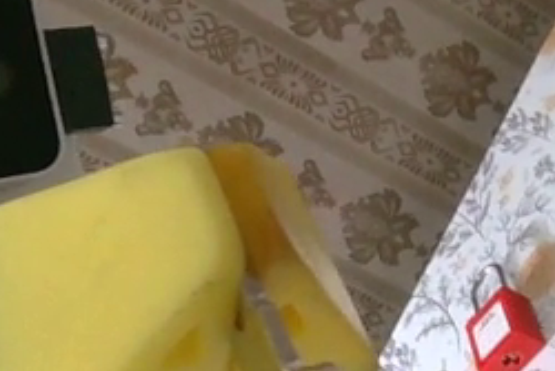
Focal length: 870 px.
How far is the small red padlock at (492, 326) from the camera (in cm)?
51.9
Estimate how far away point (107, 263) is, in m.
0.091
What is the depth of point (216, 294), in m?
0.087
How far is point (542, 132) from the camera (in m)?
0.604
